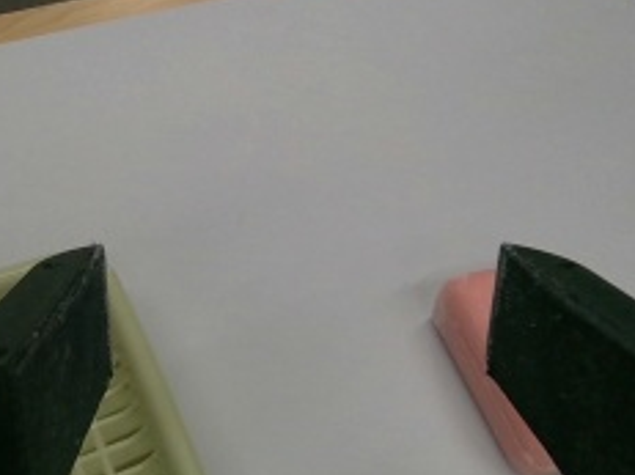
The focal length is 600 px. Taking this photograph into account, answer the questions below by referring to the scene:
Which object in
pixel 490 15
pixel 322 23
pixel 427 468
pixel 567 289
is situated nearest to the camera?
pixel 567 289

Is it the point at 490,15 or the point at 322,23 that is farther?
the point at 490,15

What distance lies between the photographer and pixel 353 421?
22.6 cm

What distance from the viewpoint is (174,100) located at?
336mm

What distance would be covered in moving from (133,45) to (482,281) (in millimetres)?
258

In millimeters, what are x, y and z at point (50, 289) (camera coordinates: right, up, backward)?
(-38, -7, -80)

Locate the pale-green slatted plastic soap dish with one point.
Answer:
(111, 470)

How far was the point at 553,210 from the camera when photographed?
0.320m

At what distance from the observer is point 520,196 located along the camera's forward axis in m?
0.324

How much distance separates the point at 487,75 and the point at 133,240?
254mm

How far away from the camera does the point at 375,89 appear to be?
14.58 inches

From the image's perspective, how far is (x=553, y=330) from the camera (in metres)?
0.091

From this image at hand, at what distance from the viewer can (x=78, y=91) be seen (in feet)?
1.077

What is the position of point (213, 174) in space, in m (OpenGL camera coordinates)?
(-0.054, 0.032, -0.301)

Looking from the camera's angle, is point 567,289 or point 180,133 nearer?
point 567,289

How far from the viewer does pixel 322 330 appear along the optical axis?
0.250 m

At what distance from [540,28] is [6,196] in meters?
0.374

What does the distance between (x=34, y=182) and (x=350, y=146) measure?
0.166 m
